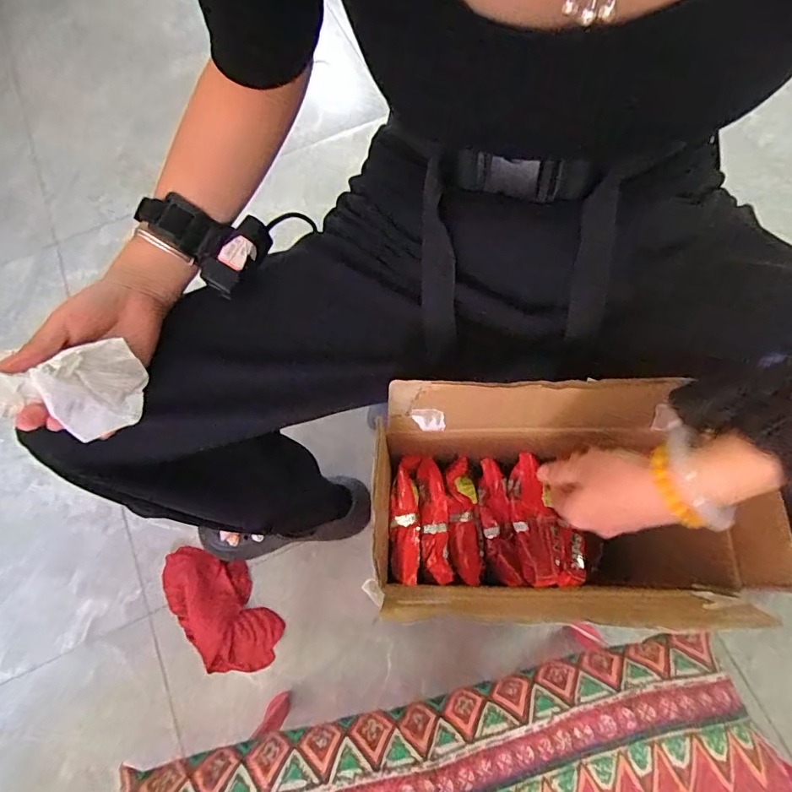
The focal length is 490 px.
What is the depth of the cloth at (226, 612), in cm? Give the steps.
Endpoints: (182, 545), (258, 671)
True span ≈ 23.5 cm
Apparent span = sqrt((258 - 182)^2 + (671 - 545)^2) = 147 px
Distance = focal length * true span / apparent span = 490 * 23.5 / 147 = 78.3 cm
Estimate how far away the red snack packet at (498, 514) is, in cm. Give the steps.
Endpoints: (484, 458), (508, 586)
True span ≈ 15.0 cm
Apparent span = sqrt((508 - 484)^2 + (586 - 458)^2) = 130 px
Distance = focal length * true span / apparent span = 490 * 15.0 / 130 = 56.5 cm
